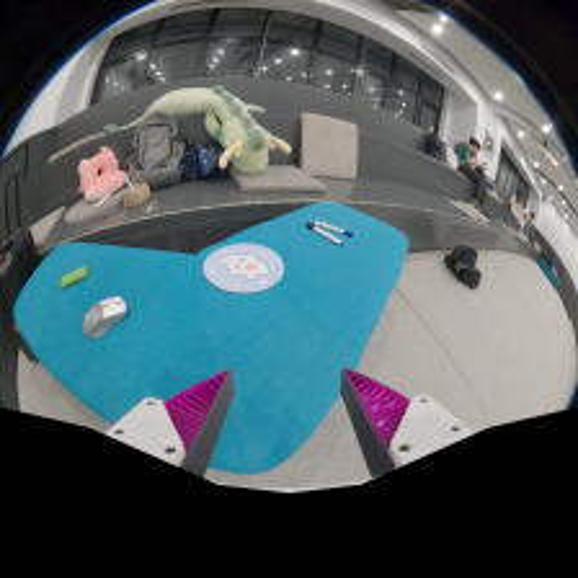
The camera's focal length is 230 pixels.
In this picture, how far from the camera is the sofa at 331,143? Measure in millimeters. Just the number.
1312
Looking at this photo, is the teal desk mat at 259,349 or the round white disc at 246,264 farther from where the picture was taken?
round white disc
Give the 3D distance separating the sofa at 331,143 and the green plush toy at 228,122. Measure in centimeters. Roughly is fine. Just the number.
74
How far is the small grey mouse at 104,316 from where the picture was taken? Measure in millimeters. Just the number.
332
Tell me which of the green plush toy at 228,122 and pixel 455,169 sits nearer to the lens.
green plush toy at 228,122
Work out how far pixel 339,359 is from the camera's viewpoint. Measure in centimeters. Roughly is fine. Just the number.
39
